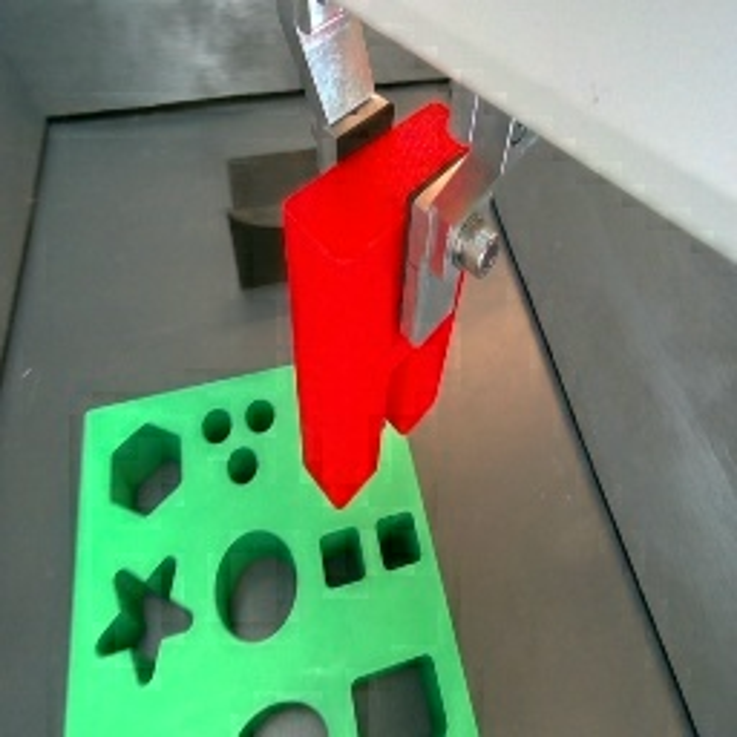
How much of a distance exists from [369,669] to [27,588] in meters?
0.25

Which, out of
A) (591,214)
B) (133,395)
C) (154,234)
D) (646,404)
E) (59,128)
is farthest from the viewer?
(59,128)

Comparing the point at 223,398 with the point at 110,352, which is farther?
the point at 110,352

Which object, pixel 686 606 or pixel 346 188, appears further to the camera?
pixel 686 606

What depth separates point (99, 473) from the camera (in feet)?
1.02

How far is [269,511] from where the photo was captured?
12.15 inches

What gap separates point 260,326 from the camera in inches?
16.94

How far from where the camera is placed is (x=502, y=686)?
1.044ft

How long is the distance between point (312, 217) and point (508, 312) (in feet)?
1.23

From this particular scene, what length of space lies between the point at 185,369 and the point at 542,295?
34.7 centimetres

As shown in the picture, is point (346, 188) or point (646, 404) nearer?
point (346, 188)

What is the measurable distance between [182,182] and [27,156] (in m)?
0.16

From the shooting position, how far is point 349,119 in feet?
0.42

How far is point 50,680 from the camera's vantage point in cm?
30.3

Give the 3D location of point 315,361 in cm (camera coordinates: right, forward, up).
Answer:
(-1.4, 14.1, 0.2)

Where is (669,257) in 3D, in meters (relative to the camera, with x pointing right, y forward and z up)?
(0.265, 0.382, 0.073)

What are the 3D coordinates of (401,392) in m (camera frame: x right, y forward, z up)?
(0.017, 0.187, -0.007)

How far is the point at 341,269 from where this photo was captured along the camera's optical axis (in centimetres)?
11.1

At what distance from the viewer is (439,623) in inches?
11.27

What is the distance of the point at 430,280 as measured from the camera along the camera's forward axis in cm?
12.4

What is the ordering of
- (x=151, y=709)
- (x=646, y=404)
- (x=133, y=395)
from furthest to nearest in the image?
(x=133, y=395), (x=646, y=404), (x=151, y=709)

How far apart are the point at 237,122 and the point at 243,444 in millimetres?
355

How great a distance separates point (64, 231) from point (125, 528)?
29.1 centimetres
